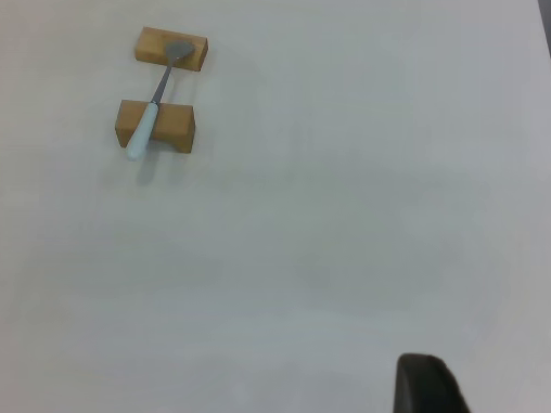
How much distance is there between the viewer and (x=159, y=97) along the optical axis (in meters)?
0.585

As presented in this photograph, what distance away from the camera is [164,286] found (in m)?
0.503

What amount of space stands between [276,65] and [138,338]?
288 millimetres

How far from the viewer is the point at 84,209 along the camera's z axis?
1.748 feet

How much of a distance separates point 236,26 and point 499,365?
1.265 feet

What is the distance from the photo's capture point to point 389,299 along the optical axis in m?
0.508

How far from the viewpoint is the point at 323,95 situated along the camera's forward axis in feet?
1.988

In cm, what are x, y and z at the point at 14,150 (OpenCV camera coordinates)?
(-22.3, -4.8, 55.8)

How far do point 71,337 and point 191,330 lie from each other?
0.088m

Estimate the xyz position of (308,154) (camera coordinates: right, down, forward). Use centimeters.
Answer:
(2.9, -4.5, 57.2)

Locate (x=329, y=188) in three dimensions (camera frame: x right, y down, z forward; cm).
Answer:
(4.5, -1.5, 55.6)

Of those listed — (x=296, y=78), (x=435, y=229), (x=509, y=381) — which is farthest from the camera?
(x=296, y=78)

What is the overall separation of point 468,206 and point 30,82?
1.307 feet

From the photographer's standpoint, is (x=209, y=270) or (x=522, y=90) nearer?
(x=209, y=270)

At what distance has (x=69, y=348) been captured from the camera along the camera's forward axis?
1.556ft

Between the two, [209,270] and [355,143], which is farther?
[355,143]

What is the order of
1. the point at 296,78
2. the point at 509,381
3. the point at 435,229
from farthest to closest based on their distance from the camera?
the point at 296,78 → the point at 435,229 → the point at 509,381

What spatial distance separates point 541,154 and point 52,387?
0.440m

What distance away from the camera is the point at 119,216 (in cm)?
53.2

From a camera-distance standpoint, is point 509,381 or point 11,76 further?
point 11,76

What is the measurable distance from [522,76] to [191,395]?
0.417 metres

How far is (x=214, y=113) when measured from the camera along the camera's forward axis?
59.0cm

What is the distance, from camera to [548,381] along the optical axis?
483mm
